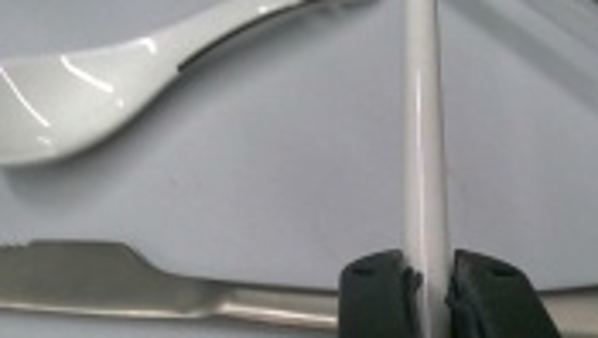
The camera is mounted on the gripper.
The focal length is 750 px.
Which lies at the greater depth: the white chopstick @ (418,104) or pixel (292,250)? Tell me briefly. Of the white chopstick @ (418,104) and pixel (292,250), the one with the larger depth is pixel (292,250).
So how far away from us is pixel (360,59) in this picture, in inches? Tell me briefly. The distance from the camera to pixel (360,59) is 8.8in.
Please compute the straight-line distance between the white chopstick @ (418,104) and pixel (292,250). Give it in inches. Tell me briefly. A straight line from the white chopstick @ (418,104) to pixel (292,250) would be 2.8in long.
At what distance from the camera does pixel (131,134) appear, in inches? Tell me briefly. The z-distance from the camera to pixel (131,134) is 8.7in.
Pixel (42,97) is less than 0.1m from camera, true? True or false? False.
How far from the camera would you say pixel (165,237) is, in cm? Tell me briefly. The estimated depth of pixel (165,237) from the camera is 19.6cm.
